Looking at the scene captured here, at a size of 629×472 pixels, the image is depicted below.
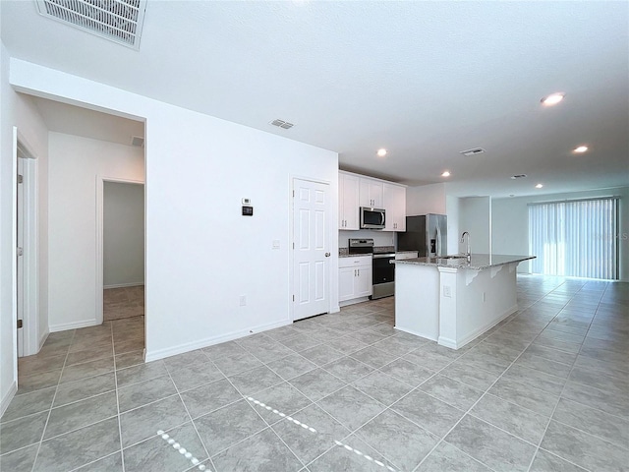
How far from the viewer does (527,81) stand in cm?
224

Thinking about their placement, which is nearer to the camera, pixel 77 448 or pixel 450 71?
pixel 77 448

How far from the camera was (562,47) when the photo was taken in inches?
72.9

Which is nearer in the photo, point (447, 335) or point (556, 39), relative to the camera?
point (556, 39)

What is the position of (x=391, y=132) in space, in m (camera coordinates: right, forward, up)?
(0.99, 3.43, 1.33)

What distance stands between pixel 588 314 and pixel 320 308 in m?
4.14

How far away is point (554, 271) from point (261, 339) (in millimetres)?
9324

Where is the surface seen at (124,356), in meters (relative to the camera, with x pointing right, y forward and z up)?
(-1.95, 2.75, -1.23)

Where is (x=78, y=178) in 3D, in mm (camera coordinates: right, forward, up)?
(-3172, 3600, 771)

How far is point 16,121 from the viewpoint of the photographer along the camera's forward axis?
223cm

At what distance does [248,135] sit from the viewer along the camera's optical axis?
3330 mm

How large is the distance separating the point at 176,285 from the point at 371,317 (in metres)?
2.72

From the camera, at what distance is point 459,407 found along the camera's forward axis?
1897mm

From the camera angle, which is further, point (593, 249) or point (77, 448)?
point (593, 249)

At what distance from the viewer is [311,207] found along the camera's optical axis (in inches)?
157

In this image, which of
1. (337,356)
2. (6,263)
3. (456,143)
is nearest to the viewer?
(6,263)

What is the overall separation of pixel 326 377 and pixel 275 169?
2539mm

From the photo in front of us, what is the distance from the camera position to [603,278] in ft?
24.2

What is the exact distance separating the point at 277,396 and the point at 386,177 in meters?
5.23

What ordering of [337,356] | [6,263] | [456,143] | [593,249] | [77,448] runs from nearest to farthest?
[77,448] → [6,263] → [337,356] → [456,143] → [593,249]

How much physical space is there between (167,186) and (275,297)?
185 cm

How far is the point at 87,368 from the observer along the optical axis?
2488 mm

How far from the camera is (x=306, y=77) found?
7.37 ft
